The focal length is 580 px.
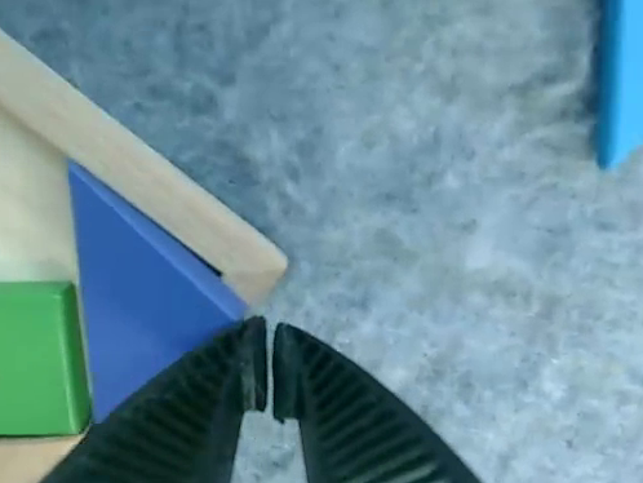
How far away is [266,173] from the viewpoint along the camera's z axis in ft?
0.415

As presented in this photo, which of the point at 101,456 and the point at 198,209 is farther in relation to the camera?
the point at 198,209

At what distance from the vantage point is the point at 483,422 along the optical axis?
0.144m

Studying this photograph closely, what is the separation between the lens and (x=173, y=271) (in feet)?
0.401

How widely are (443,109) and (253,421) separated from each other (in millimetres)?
87

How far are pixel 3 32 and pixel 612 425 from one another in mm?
164

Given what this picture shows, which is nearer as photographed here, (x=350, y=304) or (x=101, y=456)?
(x=101, y=456)

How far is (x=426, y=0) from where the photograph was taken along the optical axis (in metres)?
0.117

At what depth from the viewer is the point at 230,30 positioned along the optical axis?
118 mm

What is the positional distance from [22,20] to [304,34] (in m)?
0.058

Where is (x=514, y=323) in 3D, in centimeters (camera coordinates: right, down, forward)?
(4.5, 1.9, 13.6)

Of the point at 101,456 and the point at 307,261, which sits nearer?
the point at 101,456

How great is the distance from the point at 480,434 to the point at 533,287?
0.040 meters

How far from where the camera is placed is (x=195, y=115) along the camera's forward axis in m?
0.123

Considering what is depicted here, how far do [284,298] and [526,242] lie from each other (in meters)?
0.056

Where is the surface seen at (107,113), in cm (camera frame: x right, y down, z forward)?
(-4.6, -2.7, 12.3)

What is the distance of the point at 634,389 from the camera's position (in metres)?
0.141

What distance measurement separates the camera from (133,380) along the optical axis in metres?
0.130

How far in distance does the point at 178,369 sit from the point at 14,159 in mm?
60

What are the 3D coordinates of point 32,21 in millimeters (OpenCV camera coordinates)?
(-59, -45, 118)

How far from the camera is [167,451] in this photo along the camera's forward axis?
0.088m
